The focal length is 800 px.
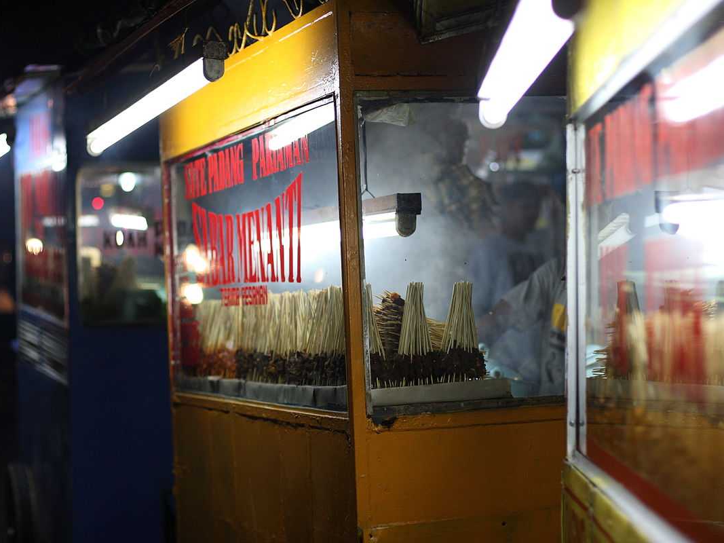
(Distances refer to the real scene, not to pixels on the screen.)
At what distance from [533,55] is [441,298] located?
4.43 feet

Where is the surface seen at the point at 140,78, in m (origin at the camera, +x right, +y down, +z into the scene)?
(-1.65, -1.43, 5.90)

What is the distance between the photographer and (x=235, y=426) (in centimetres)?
432

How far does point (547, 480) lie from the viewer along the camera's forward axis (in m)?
3.63

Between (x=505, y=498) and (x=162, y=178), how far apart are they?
9.17ft

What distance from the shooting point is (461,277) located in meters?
3.81

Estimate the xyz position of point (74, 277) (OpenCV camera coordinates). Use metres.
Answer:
(-2.09, 0.04, 5.78)

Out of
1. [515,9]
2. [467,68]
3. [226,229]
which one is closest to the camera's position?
[515,9]

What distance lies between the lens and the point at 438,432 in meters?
3.50

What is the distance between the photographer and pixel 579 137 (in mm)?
2682

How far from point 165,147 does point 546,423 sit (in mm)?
2833

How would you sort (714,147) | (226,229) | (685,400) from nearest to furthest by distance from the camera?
(714,147) → (685,400) → (226,229)

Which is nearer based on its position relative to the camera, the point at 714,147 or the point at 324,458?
the point at 714,147

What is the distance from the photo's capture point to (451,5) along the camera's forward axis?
327cm

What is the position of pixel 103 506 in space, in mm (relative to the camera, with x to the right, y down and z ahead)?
(-1889, 1718, 5811)

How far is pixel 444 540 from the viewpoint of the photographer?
11.5 ft

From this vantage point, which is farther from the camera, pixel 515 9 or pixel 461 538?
pixel 461 538

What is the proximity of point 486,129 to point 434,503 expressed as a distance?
356 centimetres

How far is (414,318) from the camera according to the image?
3.64 metres

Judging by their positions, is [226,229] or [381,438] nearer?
[381,438]

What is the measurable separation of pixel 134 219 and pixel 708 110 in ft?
16.2

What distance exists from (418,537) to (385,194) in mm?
1514

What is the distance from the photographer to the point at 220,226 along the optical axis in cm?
450
